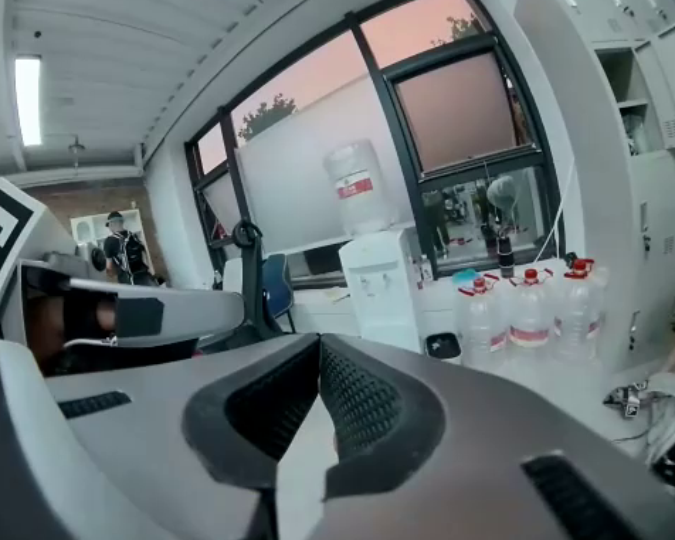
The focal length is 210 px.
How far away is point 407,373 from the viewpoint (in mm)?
78

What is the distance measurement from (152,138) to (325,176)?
279.9cm

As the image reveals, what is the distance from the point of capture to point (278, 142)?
5.670 feet

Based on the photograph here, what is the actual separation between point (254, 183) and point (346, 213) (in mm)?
1506

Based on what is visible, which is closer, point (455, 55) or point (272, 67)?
point (455, 55)

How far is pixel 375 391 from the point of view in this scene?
82mm

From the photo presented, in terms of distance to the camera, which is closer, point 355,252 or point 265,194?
point 355,252

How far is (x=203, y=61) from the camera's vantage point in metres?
1.281

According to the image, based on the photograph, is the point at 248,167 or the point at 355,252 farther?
the point at 248,167

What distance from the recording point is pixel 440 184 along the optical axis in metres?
1.271

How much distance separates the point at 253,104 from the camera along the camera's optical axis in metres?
1.706

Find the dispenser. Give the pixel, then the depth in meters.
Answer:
(386,287), 1.021 meters

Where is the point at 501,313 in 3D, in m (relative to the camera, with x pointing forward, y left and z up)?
(0.916, -0.790, -0.236)

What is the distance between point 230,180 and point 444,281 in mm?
2435

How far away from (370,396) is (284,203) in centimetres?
204.5

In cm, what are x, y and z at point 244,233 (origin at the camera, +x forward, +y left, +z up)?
(114.8, 53.6, 20.3)

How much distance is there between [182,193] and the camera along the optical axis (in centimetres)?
230.7

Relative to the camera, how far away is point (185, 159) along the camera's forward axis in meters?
2.309
